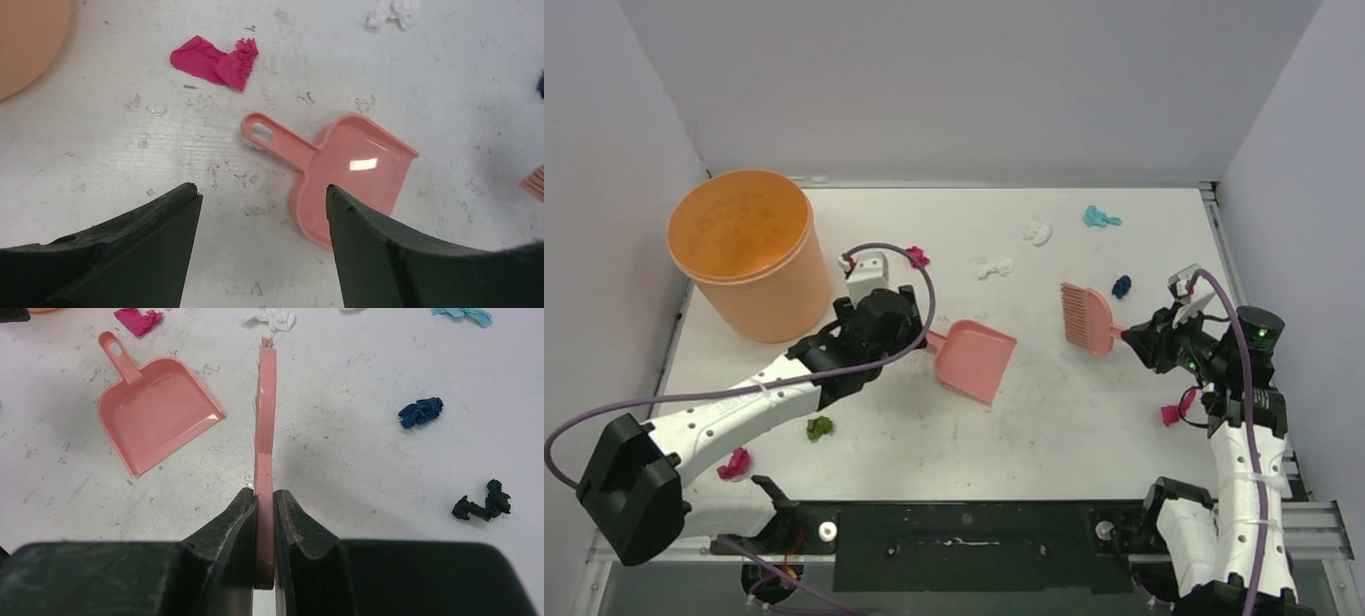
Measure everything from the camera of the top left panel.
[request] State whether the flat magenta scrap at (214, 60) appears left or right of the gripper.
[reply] Left
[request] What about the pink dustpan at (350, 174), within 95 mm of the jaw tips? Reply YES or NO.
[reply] NO
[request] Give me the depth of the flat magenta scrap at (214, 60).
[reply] 284 mm
